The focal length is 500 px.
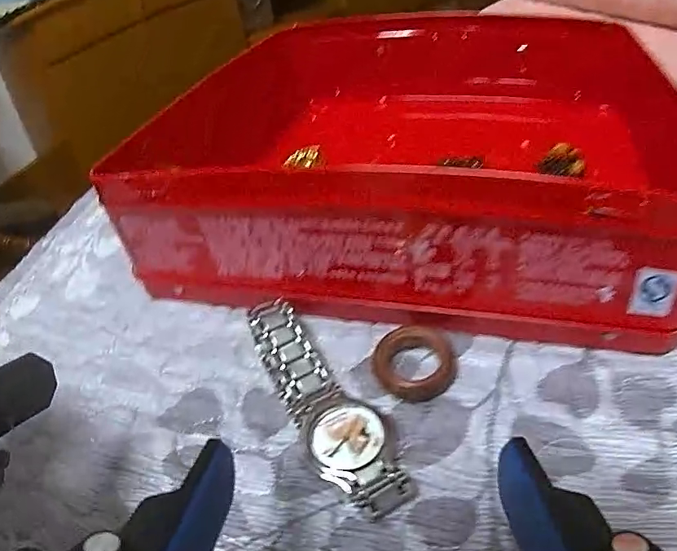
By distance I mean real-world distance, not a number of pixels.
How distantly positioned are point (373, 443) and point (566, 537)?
8.3 cm

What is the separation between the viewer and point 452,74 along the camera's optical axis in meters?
0.33

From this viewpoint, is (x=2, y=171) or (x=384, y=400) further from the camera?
(x=2, y=171)

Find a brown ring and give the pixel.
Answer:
[413, 366]

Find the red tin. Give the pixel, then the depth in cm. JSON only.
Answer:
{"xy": [415, 264], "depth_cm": 16.6}

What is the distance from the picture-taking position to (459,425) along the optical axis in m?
0.15

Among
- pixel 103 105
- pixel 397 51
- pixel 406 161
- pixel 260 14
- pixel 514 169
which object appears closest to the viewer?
pixel 514 169

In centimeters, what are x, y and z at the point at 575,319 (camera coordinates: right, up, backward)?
(8.1, -1.4, -15.7)

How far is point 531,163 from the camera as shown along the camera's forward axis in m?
0.27

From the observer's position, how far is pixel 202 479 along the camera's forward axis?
3.74 inches

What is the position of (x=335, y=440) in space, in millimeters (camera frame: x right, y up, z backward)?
(-1, -51, -151)

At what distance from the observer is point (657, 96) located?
0.665 feet

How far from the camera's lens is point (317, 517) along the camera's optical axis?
13.7cm

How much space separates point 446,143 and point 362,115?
79mm

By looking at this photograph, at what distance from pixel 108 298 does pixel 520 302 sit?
196 millimetres

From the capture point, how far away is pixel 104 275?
0.26 metres

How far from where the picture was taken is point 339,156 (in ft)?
1.01

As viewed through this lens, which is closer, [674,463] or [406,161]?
[674,463]

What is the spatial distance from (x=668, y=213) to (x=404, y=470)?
0.11 metres

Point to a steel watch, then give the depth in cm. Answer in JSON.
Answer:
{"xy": [342, 419], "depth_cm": 15.6}
